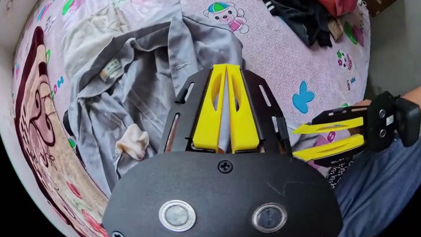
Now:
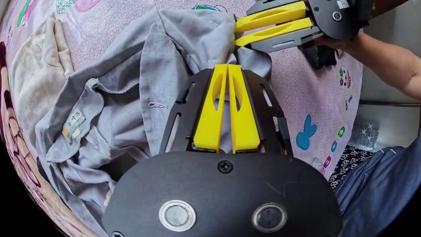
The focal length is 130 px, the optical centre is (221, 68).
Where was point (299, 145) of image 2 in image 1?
[296, 106]
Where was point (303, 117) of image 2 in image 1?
[298, 82]
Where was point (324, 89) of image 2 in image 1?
[319, 64]
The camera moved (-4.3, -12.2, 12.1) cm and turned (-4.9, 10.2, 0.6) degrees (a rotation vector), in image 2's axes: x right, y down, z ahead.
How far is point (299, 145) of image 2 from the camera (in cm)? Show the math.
In image 1: (296, 106)
Lens distortion: too large to triangulate
Depth by eye ≈ 27.1 cm
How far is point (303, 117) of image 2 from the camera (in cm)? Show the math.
In image 1: (298, 82)
Lens distortion: too large to triangulate
Depth by eye ≈ 28.9 cm
